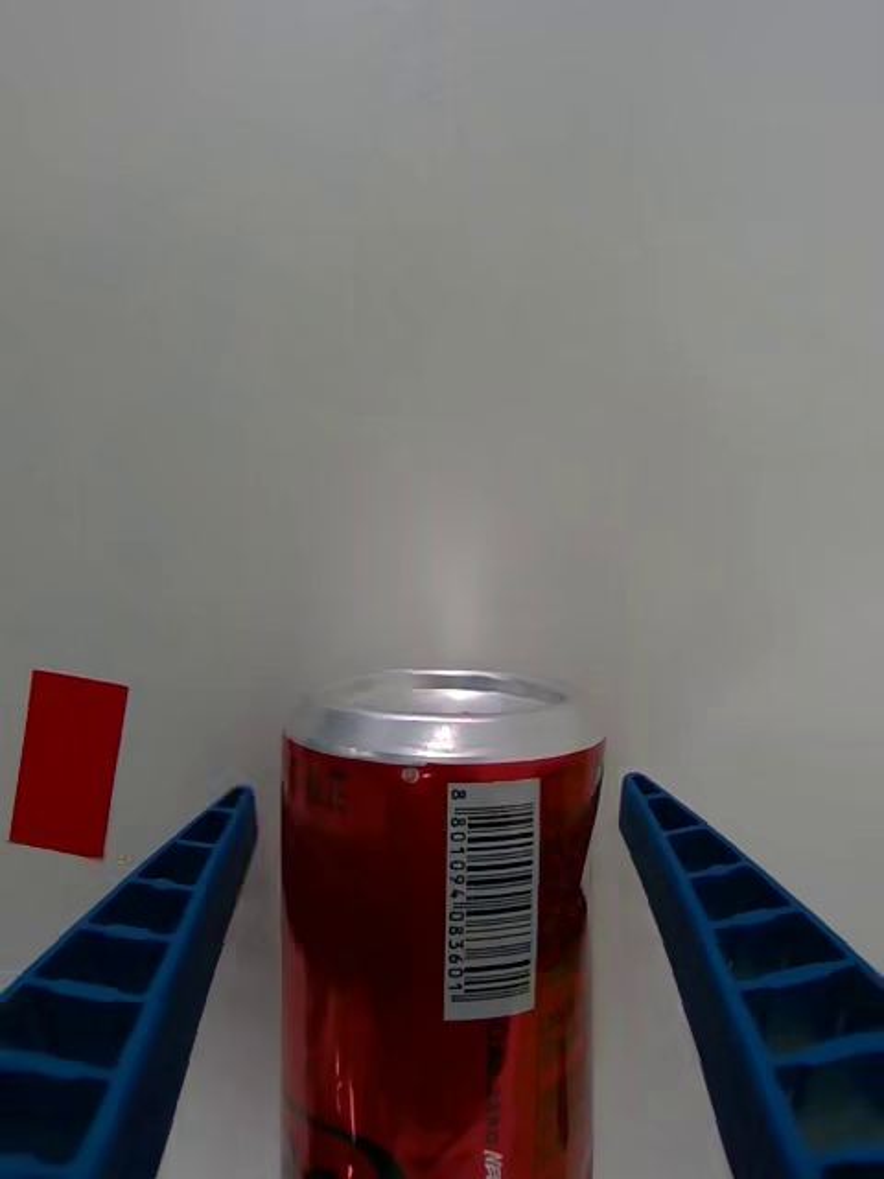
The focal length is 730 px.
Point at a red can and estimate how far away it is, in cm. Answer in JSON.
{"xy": [444, 922], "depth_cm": 9.5}
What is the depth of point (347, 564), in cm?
14.5
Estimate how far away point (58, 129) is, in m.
0.14
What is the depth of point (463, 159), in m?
0.14
